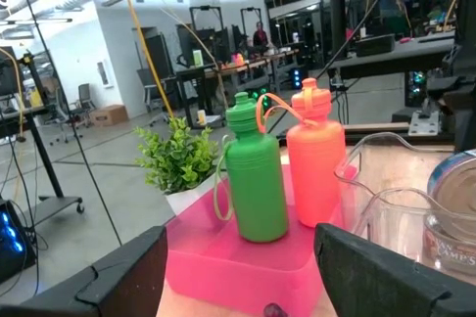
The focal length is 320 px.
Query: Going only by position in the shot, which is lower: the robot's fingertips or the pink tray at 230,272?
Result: The pink tray at 230,272
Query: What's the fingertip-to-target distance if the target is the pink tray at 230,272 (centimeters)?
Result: Around 20.4 cm
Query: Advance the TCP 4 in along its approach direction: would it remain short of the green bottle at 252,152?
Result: Yes
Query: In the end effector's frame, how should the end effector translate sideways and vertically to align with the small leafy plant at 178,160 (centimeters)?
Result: 5.6 cm left and 7.4 cm down
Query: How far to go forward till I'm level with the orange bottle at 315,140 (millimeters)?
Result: Around 281 mm
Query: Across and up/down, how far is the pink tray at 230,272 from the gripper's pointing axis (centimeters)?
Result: 0.9 cm right and 13.1 cm down
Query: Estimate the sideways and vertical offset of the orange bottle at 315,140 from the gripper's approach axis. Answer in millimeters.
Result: 117 mm right and 31 mm down
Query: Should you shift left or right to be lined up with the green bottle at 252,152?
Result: Right
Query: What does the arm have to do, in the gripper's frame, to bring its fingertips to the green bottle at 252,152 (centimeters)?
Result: 3.9 cm right, 4.3 cm down and 27.1 cm forward
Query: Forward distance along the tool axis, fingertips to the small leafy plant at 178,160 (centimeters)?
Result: Around 33.7 cm
